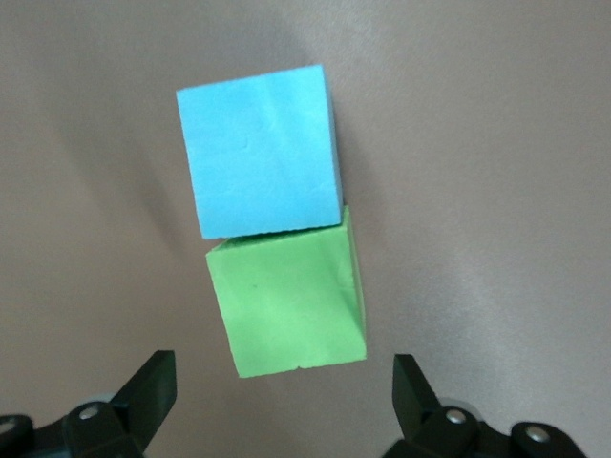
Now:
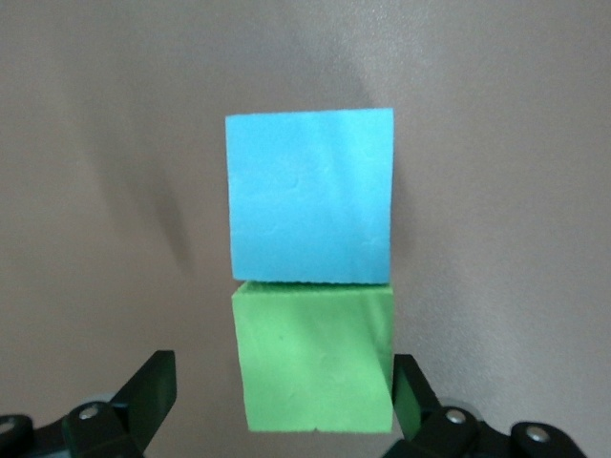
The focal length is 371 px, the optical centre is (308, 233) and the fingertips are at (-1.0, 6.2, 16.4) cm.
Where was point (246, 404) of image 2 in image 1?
[234, 354]
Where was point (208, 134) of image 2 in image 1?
[172, 117]
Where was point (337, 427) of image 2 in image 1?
[317, 362]
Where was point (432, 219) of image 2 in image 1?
[387, 171]
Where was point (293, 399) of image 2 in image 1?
[274, 342]
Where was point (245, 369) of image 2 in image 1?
[228, 321]
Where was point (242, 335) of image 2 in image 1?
[220, 289]
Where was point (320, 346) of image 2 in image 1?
[290, 289]
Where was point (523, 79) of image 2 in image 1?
[451, 31]
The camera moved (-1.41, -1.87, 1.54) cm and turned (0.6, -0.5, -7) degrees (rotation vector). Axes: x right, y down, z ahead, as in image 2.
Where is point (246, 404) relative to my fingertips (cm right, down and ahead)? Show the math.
In image 1: (234, 354)
Lens distortion: small
Corrected for the turn = (234, 354) rotated by (-0.6, 0.5, 7) degrees = (223, 348)
Parallax in y = 348 - 404 = -56 px
Pixels from centre = 348 - 233 = 115 px
Depth = (focal length * move down - pixels from centre * move ahead) / parallax = (371 * (-1.87) - 115 * 1.54) / (-56) = (-693.77 - 177.1) / (-56) = -870.87 / (-56) = 15.6 cm
Right of the camera = (x - centre x) * depth / focal length = (246 - 308) * 15.6 / 371 = -2.6 cm
Down from the camera = (y - centre y) * depth / focal length = (404 - 233) * 15.6 / 371 = 7.2 cm
Offset = (right, down, depth) - fingertips = (-2.6, 7.2, 15.6) - (-1.0, 6.2, 16.4) = (-1.6, 1.0, -0.8) cm
Would closing now pinch that exact spot? yes
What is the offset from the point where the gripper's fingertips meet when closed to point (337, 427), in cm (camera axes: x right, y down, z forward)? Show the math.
In image 1: (317, 362)
Lens distortion: small
Corrected for the turn = (317, 362) rotated by (-0.6, 0.5, 7) degrees = (304, 367)
Parallax in y = 367 - 427 = -60 px
Pixels from centre = 367 - 233 = 134 px
Depth = (focal length * move down - pixels from centre * move ahead) / parallax = (371 * (-1.87) - 134 * 1.54) / (-60) = (-693.77 - 206.36) / (-60) = -900.13 / (-60) = 15.0 cm
Right of the camera ≈ 1.2 cm
Down from the camera ≈ 8.0 cm
Offset = (right, down, depth) - fingertips = (1.2, 8.0, 15.0) - (-1.0, 6.2, 16.4) = (2.2, 1.8, -1.4) cm
Would closing now pinch that exact spot? maybe
